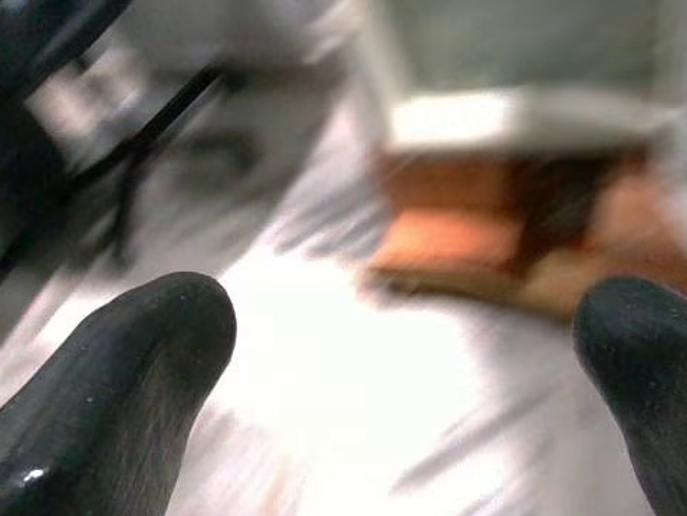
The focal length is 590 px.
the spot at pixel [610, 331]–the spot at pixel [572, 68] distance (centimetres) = 80.9
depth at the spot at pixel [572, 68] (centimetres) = 79.8
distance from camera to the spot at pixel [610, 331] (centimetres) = 8.8
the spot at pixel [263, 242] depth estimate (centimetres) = 118.4
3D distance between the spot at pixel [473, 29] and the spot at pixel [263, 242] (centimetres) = 59.0
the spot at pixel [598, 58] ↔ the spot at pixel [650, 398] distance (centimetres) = 81.8
